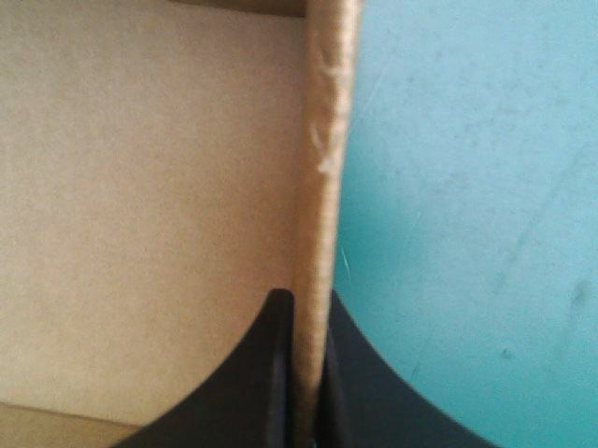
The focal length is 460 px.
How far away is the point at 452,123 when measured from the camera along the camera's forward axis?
0.18m

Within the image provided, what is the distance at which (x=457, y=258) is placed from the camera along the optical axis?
0.19 m

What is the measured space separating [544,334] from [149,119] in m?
0.17

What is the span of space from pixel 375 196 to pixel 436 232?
0.03 metres

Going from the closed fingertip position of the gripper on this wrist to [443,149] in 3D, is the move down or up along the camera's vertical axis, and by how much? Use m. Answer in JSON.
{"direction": "up", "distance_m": 0.053}

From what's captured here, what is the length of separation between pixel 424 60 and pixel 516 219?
0.236 ft

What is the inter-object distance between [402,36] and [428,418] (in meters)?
0.15

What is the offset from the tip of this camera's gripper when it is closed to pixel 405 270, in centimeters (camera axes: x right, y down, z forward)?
(4.2, -0.4, 6.6)

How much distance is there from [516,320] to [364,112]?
10.4cm

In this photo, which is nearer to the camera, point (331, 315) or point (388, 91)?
point (331, 315)

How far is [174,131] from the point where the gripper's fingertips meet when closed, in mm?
84

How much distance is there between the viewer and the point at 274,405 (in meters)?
0.07

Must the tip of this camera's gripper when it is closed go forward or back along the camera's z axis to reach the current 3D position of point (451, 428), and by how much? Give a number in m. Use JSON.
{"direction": "back", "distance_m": 0.058}

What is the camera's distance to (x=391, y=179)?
0.602ft

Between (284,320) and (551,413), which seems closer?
(284,320)

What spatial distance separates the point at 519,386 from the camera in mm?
192

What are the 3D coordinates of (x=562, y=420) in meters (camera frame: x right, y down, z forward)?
(0.110, 0.091, 0.193)

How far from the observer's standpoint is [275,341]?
0.299ft

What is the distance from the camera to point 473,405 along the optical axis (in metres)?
0.19

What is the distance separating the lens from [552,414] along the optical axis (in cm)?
19.3

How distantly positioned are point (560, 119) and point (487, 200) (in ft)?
0.13

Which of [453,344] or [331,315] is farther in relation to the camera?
[453,344]

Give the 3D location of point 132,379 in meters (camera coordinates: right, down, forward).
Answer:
(-0.068, 0.073, 0.191)

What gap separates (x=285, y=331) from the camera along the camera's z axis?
9.5 centimetres

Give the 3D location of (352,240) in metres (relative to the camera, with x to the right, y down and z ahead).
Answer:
(0.022, 0.015, 0.188)
